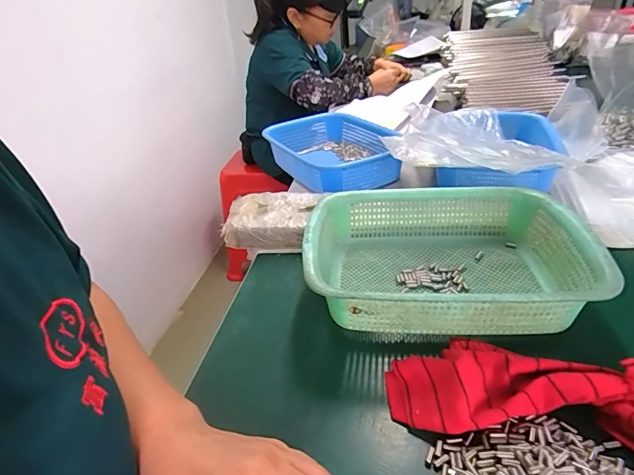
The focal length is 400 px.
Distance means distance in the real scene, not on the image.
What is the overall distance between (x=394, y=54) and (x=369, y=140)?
1019 millimetres

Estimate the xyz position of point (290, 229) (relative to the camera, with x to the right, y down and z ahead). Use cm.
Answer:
(-3.7, -1.1, 56.4)

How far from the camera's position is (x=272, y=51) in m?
1.145

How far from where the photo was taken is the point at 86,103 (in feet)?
5.430

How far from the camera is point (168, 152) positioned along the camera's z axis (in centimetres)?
177.1

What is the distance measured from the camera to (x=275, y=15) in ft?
3.803

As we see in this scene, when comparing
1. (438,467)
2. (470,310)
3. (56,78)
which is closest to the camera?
(438,467)

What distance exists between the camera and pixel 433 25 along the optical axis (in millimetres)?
1736

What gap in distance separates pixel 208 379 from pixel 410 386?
0.195 m

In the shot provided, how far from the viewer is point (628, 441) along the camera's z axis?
306mm

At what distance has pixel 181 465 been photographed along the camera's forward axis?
10.21 inches

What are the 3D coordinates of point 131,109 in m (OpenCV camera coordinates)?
(-0.791, -0.545, 1.712)

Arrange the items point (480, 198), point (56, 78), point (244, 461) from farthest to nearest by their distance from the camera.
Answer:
point (56, 78), point (480, 198), point (244, 461)

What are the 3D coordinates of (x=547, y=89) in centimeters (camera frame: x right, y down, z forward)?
(56.0, -35.9, 97.5)

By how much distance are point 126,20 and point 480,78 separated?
4.837 ft

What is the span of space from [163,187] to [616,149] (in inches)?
63.30

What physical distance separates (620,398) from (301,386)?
0.266 metres

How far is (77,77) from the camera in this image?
5.381ft

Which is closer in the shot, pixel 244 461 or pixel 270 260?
pixel 244 461

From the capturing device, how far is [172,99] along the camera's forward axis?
175.5cm

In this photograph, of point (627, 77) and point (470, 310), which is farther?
point (627, 77)

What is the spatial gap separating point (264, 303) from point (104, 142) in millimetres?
1542

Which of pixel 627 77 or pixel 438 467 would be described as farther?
pixel 627 77
